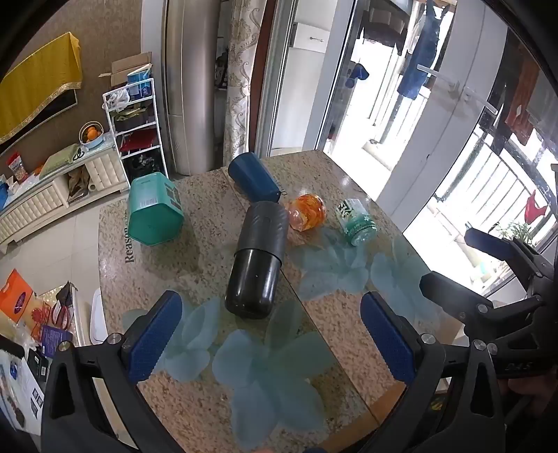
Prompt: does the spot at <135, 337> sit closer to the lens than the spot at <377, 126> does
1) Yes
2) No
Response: 1) Yes

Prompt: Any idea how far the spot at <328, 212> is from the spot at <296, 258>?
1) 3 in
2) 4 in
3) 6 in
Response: 3) 6 in

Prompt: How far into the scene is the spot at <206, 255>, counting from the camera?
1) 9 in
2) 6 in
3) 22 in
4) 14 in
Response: 4) 14 in

